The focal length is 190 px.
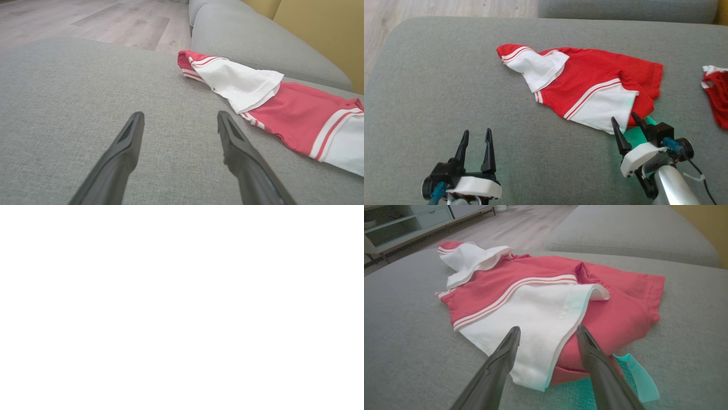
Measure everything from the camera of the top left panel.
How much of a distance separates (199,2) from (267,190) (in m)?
1.911

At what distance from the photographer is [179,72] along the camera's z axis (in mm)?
338

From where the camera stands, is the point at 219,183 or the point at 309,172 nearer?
the point at 219,183

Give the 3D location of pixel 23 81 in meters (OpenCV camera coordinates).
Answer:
(-0.220, -0.030, 0.247)

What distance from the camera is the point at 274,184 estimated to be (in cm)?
6.3

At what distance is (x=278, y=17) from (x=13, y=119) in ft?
5.423

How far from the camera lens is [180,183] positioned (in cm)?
17.0

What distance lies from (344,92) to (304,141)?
332 millimetres

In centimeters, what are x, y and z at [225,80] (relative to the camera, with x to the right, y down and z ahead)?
(6.8, -3.4, 29.0)

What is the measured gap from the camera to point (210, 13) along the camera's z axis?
1073 mm

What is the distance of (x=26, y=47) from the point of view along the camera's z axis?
0.341 meters

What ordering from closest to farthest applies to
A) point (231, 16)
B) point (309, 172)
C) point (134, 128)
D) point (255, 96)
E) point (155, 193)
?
point (134, 128)
point (155, 193)
point (309, 172)
point (255, 96)
point (231, 16)

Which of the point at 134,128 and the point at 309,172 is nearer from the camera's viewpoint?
the point at 134,128

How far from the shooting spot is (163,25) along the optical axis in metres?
1.909

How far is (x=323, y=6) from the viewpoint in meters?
0.944

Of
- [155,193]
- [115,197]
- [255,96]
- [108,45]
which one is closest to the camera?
[115,197]

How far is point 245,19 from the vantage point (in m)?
0.988

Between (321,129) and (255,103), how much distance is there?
0.288 ft

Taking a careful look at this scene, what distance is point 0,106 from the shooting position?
205mm

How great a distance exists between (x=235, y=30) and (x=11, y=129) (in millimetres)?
774

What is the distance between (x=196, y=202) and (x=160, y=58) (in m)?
0.293

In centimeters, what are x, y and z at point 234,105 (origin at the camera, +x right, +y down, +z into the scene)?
(7.5, 0.4, 26.5)

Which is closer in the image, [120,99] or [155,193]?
[155,193]
